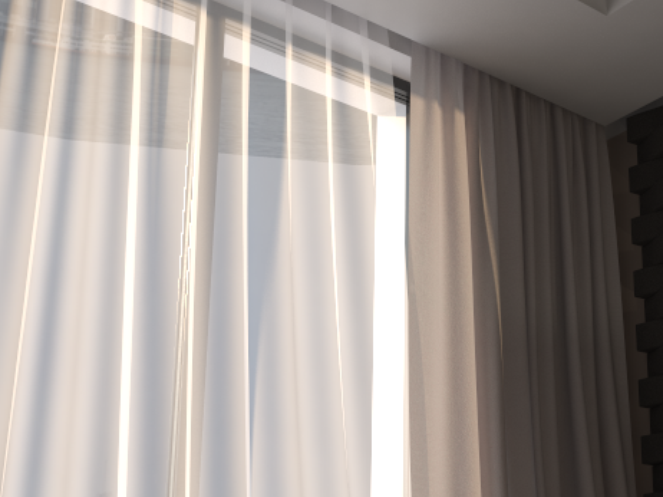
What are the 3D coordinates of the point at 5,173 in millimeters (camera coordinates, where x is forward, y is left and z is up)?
(3192, 779, 180)

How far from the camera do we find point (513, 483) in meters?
3.93

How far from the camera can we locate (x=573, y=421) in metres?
4.14

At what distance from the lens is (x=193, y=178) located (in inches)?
136

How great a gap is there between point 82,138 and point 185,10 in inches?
21.5

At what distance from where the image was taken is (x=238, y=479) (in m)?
3.33

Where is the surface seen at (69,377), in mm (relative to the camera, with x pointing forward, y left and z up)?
(3129, 621, -310)

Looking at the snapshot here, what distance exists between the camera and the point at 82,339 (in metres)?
3.20

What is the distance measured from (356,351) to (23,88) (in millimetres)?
1193

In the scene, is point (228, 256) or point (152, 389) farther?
point (228, 256)

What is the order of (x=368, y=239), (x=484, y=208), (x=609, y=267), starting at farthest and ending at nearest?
(x=609, y=267), (x=484, y=208), (x=368, y=239)

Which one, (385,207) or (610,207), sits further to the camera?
(610,207)

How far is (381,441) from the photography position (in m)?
3.71

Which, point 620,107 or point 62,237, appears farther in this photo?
point 620,107

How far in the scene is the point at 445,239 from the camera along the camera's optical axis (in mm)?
4069

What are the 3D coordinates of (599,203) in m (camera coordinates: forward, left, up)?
(4.55, -0.98, 0.17)

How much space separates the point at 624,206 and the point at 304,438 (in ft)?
5.76

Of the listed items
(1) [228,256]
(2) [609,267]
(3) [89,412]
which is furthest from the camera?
(2) [609,267]

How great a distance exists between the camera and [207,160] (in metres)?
3.62

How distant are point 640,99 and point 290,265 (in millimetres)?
1610

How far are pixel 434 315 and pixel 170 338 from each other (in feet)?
3.11

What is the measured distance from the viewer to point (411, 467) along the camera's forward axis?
147 inches

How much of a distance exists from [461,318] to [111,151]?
48.3 inches
